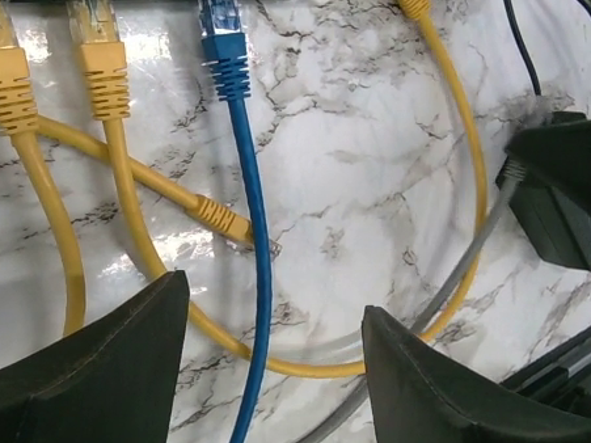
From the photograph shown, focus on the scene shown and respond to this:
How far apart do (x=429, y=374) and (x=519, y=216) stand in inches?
11.29

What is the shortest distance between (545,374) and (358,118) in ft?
1.062

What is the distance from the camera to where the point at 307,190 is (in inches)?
9.16

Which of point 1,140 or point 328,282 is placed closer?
point 1,140

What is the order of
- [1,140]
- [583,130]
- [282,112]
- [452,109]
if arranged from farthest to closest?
[452,109], [583,130], [282,112], [1,140]

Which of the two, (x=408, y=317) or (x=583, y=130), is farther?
(x=408, y=317)

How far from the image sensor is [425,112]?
0.276 m

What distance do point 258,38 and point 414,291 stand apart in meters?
0.167

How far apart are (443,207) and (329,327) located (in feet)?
0.337

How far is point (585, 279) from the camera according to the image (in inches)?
17.99

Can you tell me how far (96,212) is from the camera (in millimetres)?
174

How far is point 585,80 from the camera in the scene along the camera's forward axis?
0.390 m

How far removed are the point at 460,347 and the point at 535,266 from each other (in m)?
0.101

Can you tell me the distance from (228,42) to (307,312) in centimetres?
12.7

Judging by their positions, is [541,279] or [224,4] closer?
[224,4]

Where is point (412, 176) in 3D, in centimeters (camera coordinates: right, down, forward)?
(6.3, -2.4, 27.8)

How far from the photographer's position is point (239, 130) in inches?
7.44

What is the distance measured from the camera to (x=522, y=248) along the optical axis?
37.0 cm

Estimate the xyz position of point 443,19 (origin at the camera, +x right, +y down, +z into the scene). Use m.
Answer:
(0.077, -0.105, 0.274)

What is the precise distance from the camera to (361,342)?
0.896 ft

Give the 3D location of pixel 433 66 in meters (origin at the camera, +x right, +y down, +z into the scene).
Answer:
(0.072, -0.081, 0.275)

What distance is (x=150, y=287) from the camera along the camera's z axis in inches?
5.22

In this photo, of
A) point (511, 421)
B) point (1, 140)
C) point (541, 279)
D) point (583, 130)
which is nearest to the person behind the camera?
point (511, 421)
